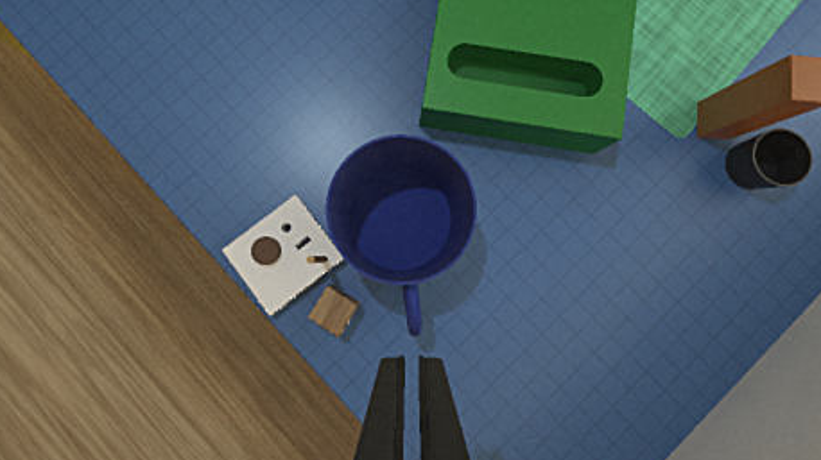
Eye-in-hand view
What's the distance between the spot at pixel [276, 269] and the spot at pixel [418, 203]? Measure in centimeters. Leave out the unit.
12.7
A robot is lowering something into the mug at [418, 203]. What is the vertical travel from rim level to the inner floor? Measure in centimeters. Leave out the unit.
8.9
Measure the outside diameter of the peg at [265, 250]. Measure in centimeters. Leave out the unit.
2.3
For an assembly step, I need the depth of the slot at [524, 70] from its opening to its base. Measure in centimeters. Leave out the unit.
3.3
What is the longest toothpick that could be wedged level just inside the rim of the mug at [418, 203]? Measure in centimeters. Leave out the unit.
9.6
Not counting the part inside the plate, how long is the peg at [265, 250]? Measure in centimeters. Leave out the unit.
0.6
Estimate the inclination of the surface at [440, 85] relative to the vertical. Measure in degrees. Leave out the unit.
90
